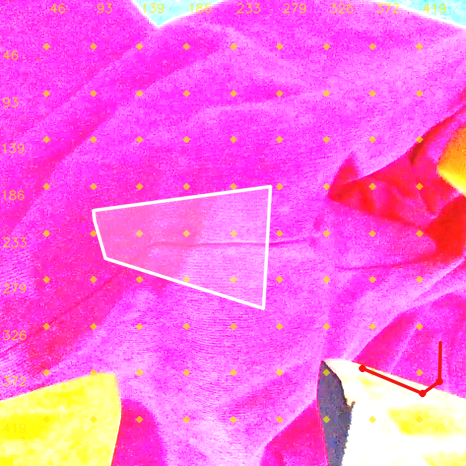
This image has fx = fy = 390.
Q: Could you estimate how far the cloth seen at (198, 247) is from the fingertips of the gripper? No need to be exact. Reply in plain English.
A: Straight-line range from the fingertips to the cloth seen at (198, 247): 4 cm.
